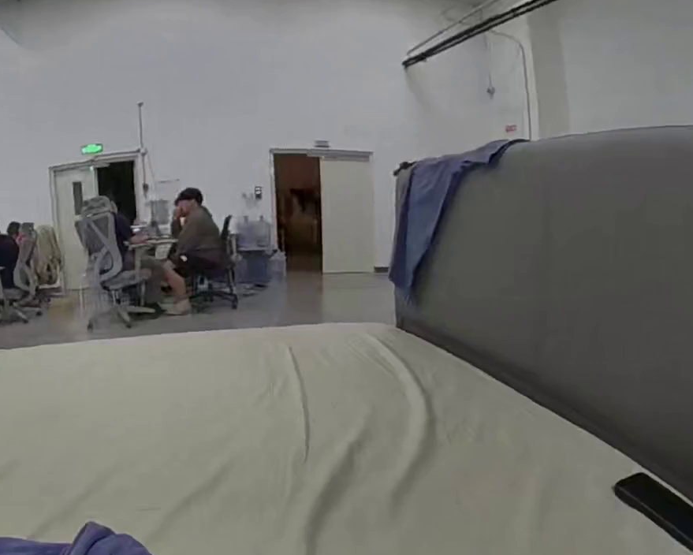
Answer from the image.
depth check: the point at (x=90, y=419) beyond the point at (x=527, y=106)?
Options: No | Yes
No
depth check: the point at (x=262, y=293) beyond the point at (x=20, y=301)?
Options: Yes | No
Yes
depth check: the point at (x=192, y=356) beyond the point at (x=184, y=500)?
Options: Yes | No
Yes
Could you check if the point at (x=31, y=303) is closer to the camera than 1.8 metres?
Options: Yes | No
No
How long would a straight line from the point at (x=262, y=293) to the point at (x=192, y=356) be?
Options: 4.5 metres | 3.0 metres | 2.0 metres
4.5 metres
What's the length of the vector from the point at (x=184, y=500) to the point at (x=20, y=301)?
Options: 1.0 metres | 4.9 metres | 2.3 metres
4.9 metres
